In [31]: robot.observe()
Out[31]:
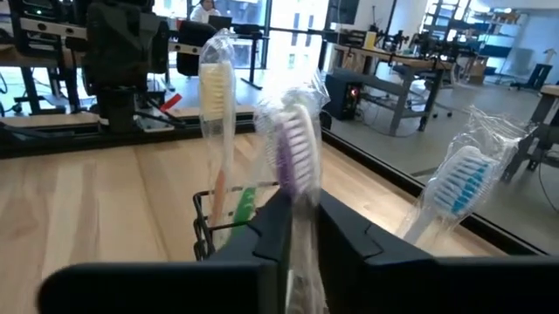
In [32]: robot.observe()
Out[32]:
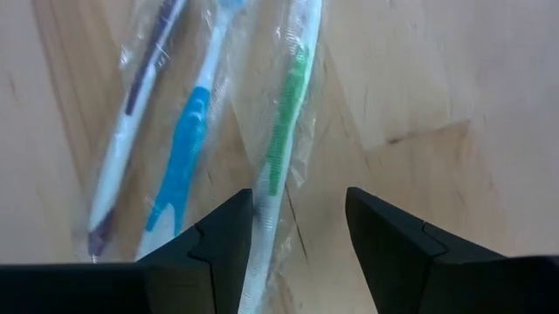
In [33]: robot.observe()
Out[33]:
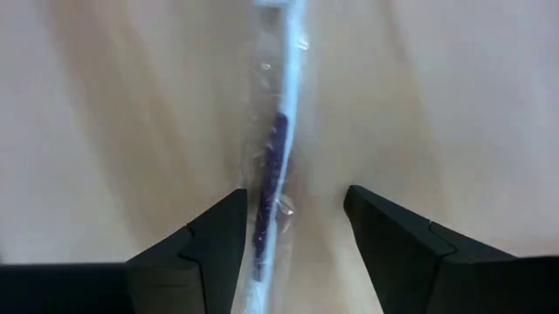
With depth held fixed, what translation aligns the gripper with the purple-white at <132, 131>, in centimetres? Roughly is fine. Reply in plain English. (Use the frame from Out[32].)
7 centimetres to the left and 2 centimetres up to line up with the purple-white at <132, 131>.
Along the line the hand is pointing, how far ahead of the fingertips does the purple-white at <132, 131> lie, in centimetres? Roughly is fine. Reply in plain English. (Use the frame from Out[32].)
The purple-white at <132, 131>: 2 centimetres.
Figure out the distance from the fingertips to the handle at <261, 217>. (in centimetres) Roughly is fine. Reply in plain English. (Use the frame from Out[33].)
The handle at <261, 217> is 2 centimetres away.
